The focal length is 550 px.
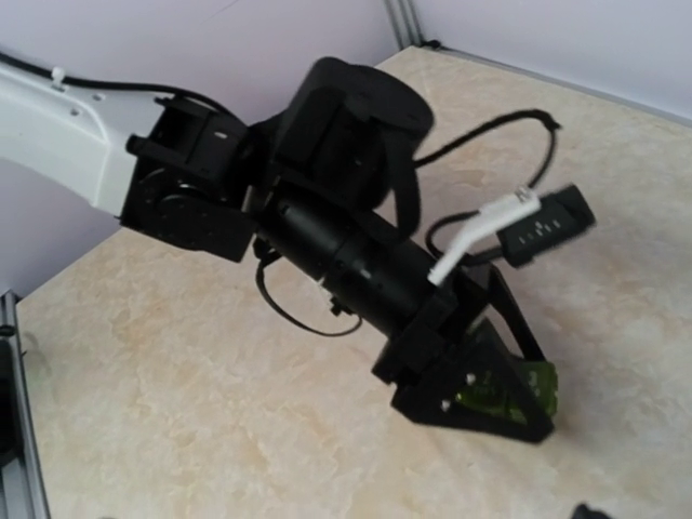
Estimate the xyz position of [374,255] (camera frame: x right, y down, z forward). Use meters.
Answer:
(0.019, -0.002, 0.309)

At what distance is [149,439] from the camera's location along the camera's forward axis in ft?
1.462

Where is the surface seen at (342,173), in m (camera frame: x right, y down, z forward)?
(0.001, -0.045, 0.283)

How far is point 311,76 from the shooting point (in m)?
0.275

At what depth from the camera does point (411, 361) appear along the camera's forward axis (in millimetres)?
289

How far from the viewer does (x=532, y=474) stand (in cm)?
32.5

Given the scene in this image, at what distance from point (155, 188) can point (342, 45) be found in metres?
0.646

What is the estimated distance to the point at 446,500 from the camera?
13.07 inches

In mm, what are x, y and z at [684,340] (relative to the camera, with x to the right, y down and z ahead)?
(243, 57, 349)

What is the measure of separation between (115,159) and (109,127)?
18 millimetres

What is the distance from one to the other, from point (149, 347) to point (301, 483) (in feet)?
0.776

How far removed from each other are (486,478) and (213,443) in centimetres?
21.4

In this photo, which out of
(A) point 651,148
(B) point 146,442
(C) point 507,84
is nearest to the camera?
(B) point 146,442

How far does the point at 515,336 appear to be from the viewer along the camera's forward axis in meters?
0.362

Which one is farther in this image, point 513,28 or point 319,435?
point 513,28

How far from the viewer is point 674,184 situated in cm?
45.3

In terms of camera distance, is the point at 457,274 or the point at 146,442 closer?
the point at 457,274

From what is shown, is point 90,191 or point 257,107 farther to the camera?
point 257,107

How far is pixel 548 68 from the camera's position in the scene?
2.219ft

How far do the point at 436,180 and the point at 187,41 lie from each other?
401 millimetres

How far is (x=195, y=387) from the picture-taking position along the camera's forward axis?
0.472 meters

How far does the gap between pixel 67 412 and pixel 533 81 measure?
2.131ft

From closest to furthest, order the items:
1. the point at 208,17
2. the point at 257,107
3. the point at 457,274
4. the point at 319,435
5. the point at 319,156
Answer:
the point at 319,156 < the point at 457,274 < the point at 319,435 < the point at 208,17 < the point at 257,107
